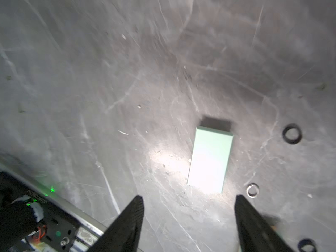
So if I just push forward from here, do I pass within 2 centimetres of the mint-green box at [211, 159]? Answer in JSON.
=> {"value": false}
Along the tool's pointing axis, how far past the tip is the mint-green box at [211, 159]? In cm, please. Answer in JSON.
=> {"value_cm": 9.1}
